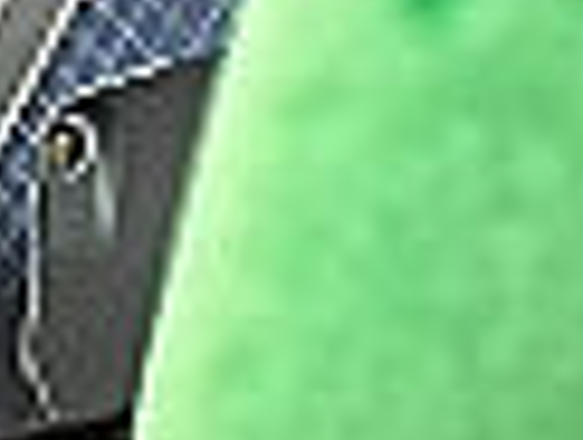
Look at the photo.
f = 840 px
Is the gap between the camera and the surface at (x=52, y=62) smaller than 30 inches? Write 1 for yes and 0 for no. 0
If I'm looking through this camera, how far away is the surface at (x=109, y=349)? Roughly is fine. Say it as you would aloud. twenty-seven inches
Which is the more faraway one, the surface at (x=4, y=14) or the surface at (x=167, y=205)? the surface at (x=4, y=14)
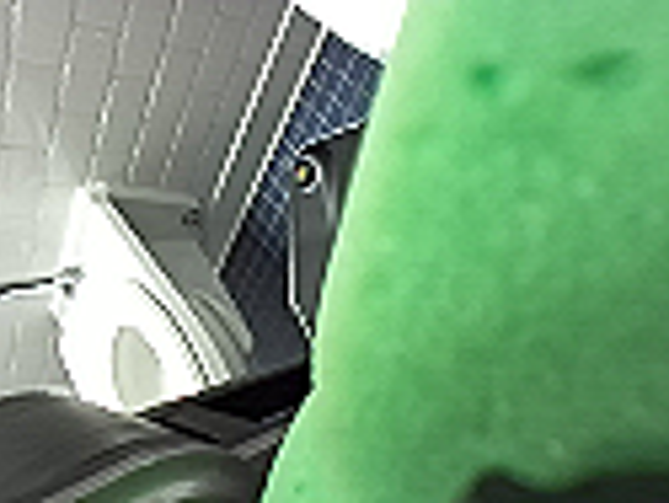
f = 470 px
Is the gap between the camera and the toilet at (x=136, y=313) smaller than 50 inches? Write 1 for yes and 0 for no. 1
If I'm looking through this camera, how far away is the surface at (x=88, y=302)? Roughly is fine. Say it as you would aloud. thirty-seven inches
Which is the more faraway one, the surface at (x=173, y=420) or the surface at (x=232, y=211)? the surface at (x=232, y=211)
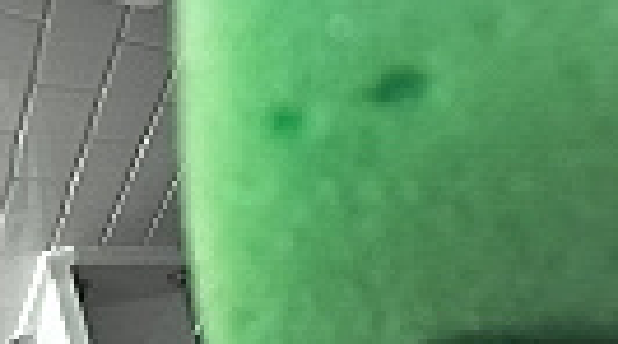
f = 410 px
Is the gap between the camera and the surface at (x=16, y=160) smaller than 43 inches? Write 1 for yes and 0 for no. 1
If I'm looking through this camera, how far away is the surface at (x=160, y=95)? Roughly is fine. Say it as you would aloud. twenty-two inches
Which is the more faraway one, the surface at (x=164, y=178) or the surface at (x=109, y=104)? the surface at (x=164, y=178)
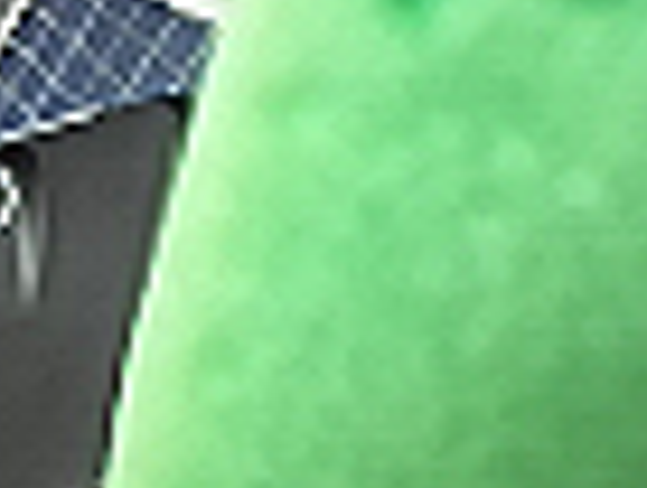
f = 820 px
Is the gap between the camera and the surface at (x=42, y=51) smaller than 90 inches? Write 1 for yes and 0 for no. 1
If I'm looking through this camera, how far away is the surface at (x=89, y=220)? Roughly is fine. Say it as you would aloud. twenty-four inches
Which is the more faraway one, the surface at (x=117, y=211) or the surface at (x=70, y=70)? the surface at (x=70, y=70)
